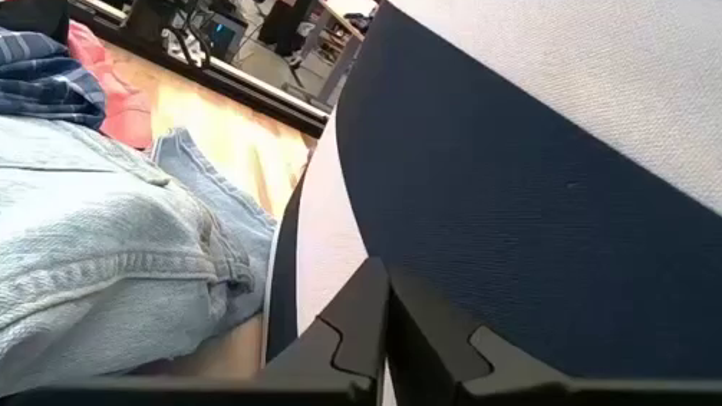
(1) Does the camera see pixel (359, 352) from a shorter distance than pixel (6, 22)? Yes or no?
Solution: Yes.
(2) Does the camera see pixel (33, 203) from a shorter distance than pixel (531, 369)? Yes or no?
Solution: No.
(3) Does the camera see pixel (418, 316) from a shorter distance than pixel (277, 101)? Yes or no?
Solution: Yes.
